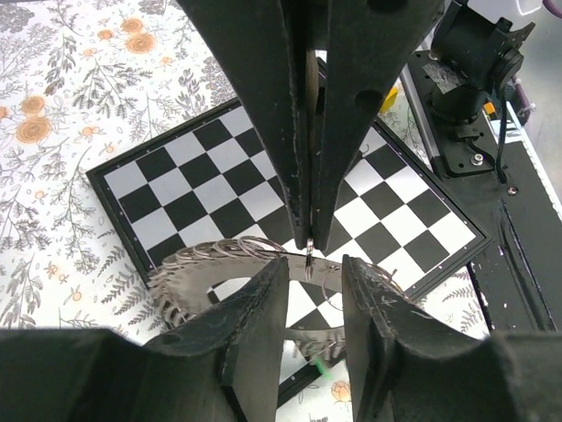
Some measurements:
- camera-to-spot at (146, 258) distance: 40.2 cm
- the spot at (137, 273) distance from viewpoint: 41.6 cm
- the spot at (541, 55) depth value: 52.6 cm
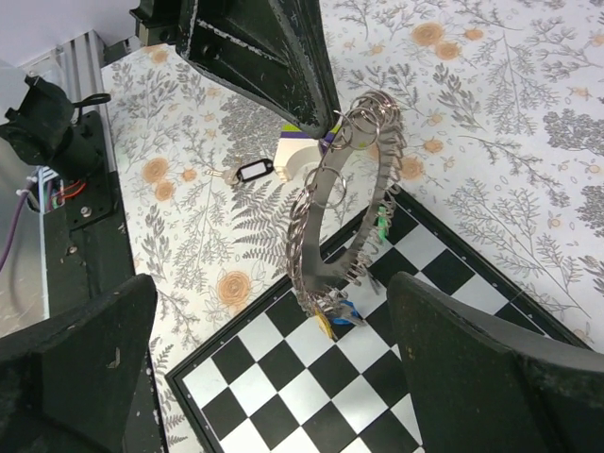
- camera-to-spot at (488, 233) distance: 42.3 cm
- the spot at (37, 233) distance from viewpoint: 54.7 cm
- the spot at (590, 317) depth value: 37.4 cm
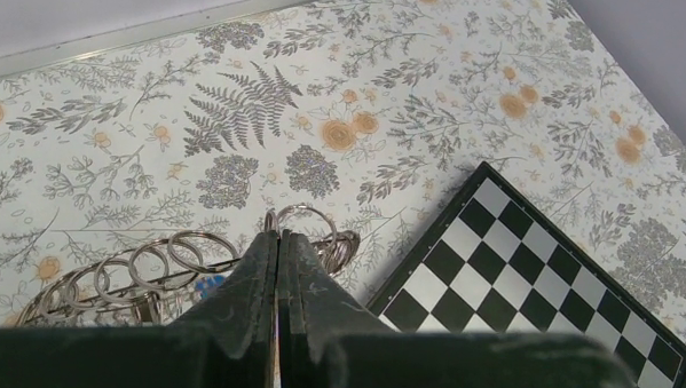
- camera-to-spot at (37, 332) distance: 3.2 cm
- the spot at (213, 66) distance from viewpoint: 53.5 cm
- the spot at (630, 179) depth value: 69.7 cm
